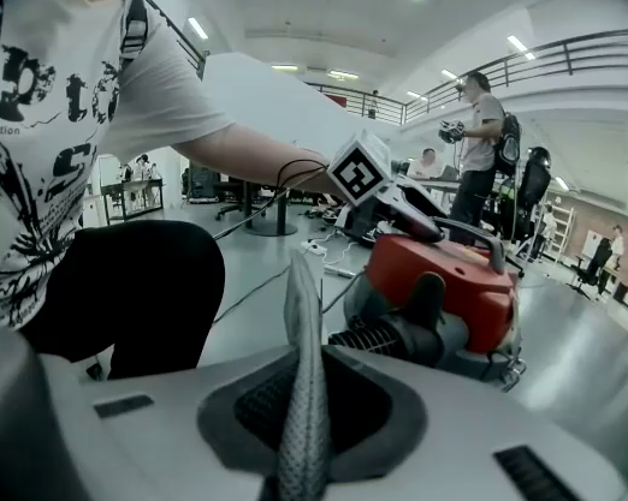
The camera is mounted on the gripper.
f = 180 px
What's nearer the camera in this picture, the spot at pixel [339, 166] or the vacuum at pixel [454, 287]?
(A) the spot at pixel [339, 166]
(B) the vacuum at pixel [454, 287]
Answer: (B)
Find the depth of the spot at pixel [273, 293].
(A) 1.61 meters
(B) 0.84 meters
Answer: (B)
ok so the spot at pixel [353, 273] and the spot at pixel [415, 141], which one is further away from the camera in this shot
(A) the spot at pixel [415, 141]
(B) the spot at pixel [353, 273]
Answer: (A)
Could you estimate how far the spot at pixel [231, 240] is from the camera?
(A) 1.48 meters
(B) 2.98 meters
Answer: (A)
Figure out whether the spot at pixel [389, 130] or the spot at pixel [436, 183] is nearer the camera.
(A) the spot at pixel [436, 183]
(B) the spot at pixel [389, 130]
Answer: (A)
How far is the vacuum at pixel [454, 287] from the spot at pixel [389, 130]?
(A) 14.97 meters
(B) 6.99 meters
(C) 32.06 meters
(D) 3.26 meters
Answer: (B)
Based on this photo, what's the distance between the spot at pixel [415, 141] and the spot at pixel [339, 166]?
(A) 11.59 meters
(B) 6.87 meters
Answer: (B)
